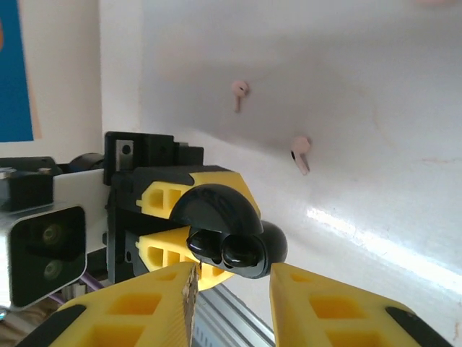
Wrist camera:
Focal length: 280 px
How far left or right should I steer the arm to line up with the pale pink earbud at (300, 144)? Spell it out.
right: six centimetres
How far ahead of the fingertips is the pale pink earbud at (300, 144), measured along the gripper's pointing direction? Spell it out.
sixteen centimetres
